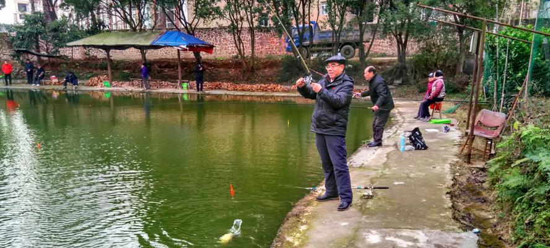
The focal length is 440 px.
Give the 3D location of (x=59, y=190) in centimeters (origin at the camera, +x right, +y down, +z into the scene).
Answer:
(-295, 91, 600)

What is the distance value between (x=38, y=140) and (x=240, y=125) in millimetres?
4607

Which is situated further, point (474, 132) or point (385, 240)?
point (474, 132)

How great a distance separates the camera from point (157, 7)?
26688 millimetres

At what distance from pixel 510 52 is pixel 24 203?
9.68 metres

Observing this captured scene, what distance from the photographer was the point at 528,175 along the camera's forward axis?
4.38 meters

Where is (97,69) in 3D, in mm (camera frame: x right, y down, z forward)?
(-11332, -3461, 27938)

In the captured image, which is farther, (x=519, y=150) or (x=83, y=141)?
(x=83, y=141)

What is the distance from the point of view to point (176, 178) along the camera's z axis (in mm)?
6523

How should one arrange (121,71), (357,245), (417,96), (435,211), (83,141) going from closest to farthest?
(357,245) → (435,211) → (83,141) → (417,96) → (121,71)

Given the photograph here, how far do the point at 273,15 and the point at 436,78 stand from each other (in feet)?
36.9

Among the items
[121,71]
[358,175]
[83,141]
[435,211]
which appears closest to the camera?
[435,211]

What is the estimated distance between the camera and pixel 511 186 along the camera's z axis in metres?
4.28

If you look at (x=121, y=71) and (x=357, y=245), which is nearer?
(x=357, y=245)

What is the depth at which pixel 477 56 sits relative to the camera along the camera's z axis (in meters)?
7.61

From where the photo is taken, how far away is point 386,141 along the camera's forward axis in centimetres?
855

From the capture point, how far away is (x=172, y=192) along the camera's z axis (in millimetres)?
5906

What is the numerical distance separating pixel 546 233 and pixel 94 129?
971cm

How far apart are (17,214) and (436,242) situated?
4669mm

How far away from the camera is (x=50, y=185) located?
623cm

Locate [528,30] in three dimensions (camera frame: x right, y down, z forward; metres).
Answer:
(2.57, -0.95, 4.45)

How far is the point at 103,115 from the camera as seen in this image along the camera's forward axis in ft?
43.5

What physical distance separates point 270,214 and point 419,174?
2319mm
